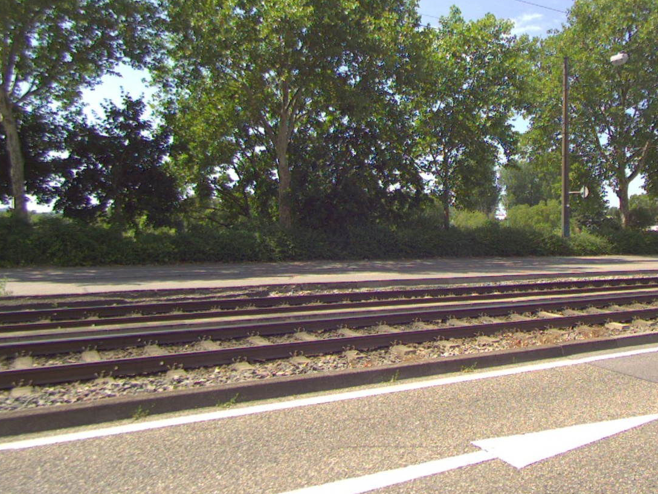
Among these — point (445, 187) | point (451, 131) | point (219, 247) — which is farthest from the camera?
point (445, 187)

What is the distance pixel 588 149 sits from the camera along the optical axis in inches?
1462

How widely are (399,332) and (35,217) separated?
19533 mm

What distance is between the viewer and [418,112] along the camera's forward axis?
1400 inches

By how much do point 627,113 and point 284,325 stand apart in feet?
128

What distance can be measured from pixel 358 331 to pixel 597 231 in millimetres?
31699

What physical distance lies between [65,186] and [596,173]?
34378 mm

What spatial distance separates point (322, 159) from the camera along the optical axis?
90.3ft

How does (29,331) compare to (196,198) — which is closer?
(29,331)

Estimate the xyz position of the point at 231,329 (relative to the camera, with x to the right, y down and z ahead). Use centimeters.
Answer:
(-129, 105, 818)

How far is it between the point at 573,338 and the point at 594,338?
37 centimetres

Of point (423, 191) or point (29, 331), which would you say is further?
point (423, 191)

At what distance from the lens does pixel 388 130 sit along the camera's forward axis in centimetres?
3172

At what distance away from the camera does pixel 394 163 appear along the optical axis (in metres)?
34.7

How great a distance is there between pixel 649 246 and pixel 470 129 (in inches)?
665

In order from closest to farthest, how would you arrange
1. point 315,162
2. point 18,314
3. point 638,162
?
point 18,314
point 315,162
point 638,162

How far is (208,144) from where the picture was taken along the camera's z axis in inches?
1134

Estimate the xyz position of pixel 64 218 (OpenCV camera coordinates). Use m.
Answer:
(-9.58, -1.02, 22.70)

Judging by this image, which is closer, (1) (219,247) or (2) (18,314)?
(2) (18,314)

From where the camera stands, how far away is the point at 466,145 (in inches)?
1170

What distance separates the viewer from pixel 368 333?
7.35m

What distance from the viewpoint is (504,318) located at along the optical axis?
8.30m

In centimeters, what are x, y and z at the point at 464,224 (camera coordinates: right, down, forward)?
(730, -115, 3145)
